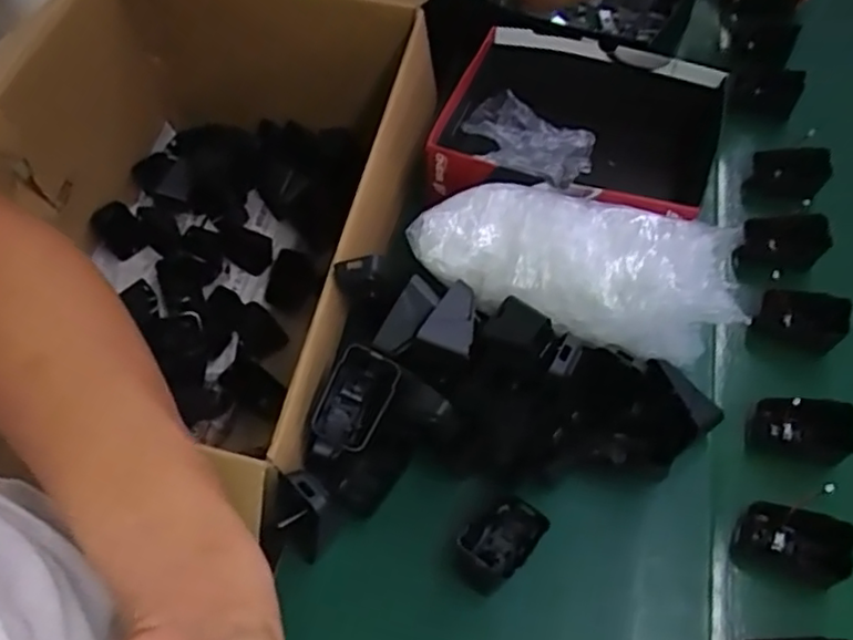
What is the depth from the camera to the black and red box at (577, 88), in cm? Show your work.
Edge pixels: (437, 116), (718, 145)
Actual size parallel to the image plane ≈ 27.3 cm
Apparent size = √((718 − 437)² + (145 − 116)²) = 282 px
Focal length ≈ 720 px
Depth = focal length × actual size / apparent size = 720 × 27.3 / 282 = 69.7 cm
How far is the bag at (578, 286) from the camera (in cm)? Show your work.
Edge pixels: (408, 241), (749, 319)
Actual size parallel to the image plane ≈ 27.8 cm
Apparent size = √((749 − 408)² + (319 − 241)²) = 350 px
Depth = focal length × actual size / apparent size = 720 × 27.8 / 350 = 57.2 cm
